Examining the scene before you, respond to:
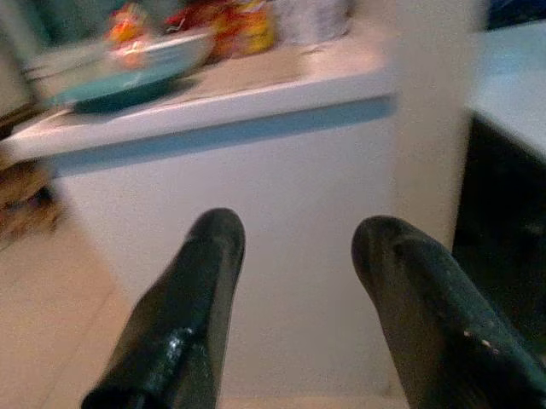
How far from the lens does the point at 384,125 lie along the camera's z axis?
1.470 ft

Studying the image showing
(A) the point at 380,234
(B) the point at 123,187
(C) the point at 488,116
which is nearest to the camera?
(A) the point at 380,234

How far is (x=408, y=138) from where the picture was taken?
1.490ft

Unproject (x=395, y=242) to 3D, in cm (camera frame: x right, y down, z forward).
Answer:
(2.9, 1.0, 8.1)

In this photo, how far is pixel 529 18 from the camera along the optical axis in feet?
2.951

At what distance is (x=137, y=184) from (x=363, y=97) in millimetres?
347

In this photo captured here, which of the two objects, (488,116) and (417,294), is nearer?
(417,294)

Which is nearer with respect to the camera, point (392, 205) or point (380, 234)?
point (380, 234)

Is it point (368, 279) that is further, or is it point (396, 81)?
point (396, 81)

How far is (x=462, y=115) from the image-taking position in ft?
1.421

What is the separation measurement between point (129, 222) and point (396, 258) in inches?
21.94

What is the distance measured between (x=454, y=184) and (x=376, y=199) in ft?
0.356

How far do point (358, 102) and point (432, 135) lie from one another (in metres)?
0.107

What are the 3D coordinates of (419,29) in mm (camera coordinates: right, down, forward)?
(163, -189, 383)

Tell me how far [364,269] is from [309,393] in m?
0.863

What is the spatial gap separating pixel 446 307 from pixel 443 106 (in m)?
0.431

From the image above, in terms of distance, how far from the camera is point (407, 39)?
390mm

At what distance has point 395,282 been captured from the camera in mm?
77

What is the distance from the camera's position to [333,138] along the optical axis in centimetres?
46.8

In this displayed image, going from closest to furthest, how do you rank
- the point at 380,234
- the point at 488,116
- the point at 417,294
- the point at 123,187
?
the point at 417,294 → the point at 380,234 → the point at 488,116 → the point at 123,187

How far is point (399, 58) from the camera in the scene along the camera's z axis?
0.401m

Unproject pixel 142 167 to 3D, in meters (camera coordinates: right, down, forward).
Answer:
(-0.192, -0.047, 0.510)

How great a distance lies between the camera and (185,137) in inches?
18.90
